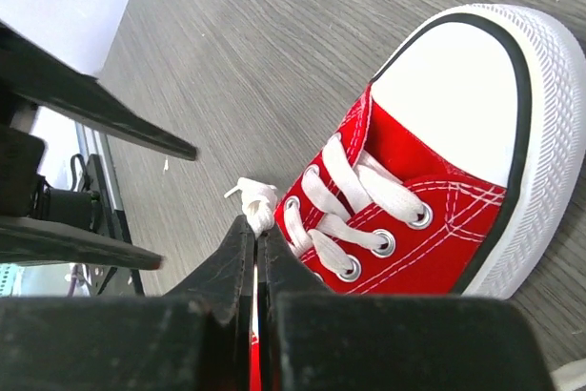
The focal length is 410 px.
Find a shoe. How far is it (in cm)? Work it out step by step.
Location: (421, 208)
Opposite edges: (370, 82), (531, 271)
Span in the image = sqrt((531 - 370)^2 + (271 - 82)^2) = 248 px
Real span: about 8.7 cm
Distance = focal length * real span / span in the image = 410 * 8.7 / 248 = 14.4 cm
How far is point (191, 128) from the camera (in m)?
0.371
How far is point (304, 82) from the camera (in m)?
0.260
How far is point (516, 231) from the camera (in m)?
0.126
